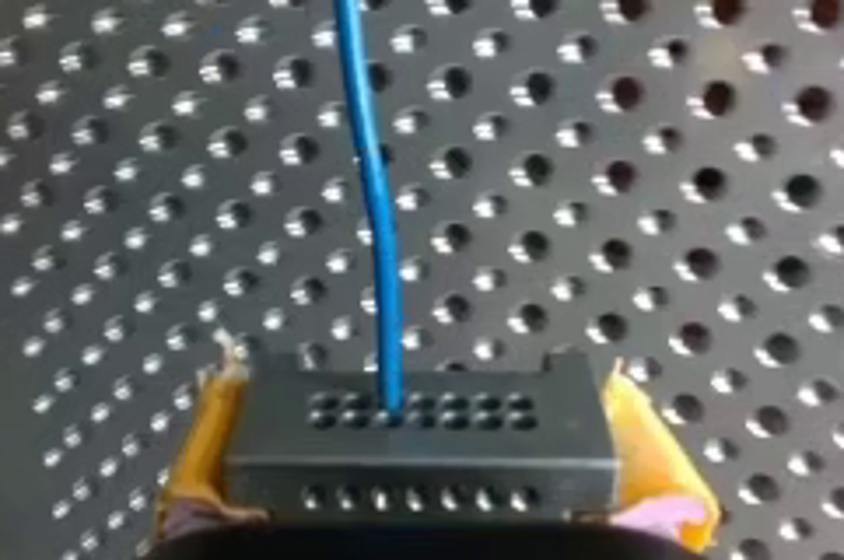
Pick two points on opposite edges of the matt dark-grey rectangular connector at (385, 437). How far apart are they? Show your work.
Actual size: about 4.0 cm
Edges: (232, 437), (611, 437)
Apparent size = 611 - 232 = 379 px
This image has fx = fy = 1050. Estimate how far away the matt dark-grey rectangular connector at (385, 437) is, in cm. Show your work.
Distance from the camera = focal length * actual size / apparent size = 1050 * 4.0 / 379 = 11.1 cm
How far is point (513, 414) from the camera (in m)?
0.114
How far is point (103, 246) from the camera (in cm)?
29.9
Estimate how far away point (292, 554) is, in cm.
8.3
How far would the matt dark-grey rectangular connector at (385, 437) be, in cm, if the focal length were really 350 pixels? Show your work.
Distance from the camera = focal length * actual size / apparent size = 350 * 4.0 / 379 = 3.7 cm
